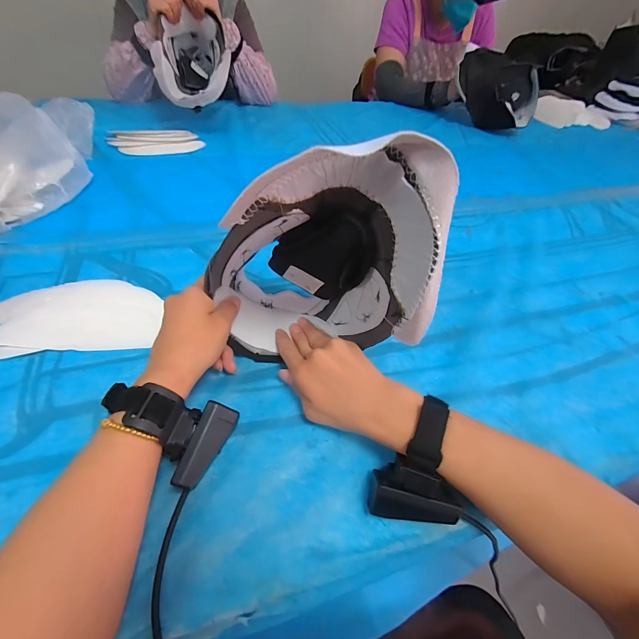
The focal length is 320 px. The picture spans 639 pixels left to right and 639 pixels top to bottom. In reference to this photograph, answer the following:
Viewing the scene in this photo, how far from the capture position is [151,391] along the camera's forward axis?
252 mm

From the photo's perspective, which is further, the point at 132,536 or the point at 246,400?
the point at 246,400

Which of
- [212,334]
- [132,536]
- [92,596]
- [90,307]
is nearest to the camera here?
[92,596]

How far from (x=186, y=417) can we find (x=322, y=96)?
7.715ft

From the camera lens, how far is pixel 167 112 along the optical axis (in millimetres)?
897

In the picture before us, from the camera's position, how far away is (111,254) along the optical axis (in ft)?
1.55

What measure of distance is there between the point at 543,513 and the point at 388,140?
286 millimetres

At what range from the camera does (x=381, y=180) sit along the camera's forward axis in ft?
0.76

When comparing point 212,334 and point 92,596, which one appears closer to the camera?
point 92,596

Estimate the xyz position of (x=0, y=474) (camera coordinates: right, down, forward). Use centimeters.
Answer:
(-27.2, 13.2, 27.4)

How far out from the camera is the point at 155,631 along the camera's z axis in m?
0.22

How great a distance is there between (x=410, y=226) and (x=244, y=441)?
24.2 centimetres

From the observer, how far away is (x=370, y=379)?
0.976 feet

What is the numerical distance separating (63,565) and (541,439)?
1.342ft

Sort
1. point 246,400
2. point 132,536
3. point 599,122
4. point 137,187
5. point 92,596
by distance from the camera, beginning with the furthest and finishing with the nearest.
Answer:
point 599,122 > point 137,187 > point 246,400 > point 132,536 > point 92,596

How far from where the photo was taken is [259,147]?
2.479 ft

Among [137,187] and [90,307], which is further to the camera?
[137,187]

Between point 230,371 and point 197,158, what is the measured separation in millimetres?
570

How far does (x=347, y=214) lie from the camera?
0.26 metres

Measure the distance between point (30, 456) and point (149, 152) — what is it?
65.4 cm

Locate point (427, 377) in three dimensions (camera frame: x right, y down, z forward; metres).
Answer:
(0.126, 0.068, 0.376)

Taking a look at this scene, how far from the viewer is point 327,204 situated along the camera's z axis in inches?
10.21

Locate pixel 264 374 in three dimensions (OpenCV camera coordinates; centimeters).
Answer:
(-6.2, 6.2, 36.3)
